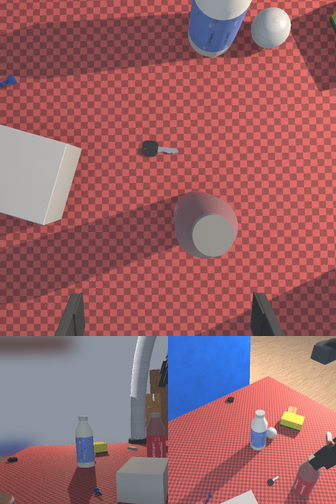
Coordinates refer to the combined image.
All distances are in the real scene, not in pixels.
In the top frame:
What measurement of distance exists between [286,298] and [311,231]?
83mm

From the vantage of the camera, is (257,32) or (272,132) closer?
(257,32)

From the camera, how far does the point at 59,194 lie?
36.5cm

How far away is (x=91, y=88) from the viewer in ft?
1.333

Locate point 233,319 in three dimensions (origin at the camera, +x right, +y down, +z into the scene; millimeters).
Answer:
(76, 175, 396)

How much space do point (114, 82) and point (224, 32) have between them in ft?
0.464

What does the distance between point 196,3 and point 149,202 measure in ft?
0.713

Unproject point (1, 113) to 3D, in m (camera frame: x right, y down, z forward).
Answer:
(-0.201, -0.066, 0.406)

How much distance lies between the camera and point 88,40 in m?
0.408

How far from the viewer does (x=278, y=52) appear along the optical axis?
0.406 metres

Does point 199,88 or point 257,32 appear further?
point 199,88

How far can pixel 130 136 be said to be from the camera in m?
0.404

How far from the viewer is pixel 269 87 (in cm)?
40.5

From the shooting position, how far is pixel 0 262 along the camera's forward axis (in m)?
0.400

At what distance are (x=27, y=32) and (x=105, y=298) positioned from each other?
33.3 cm

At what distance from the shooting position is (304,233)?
0.399 metres
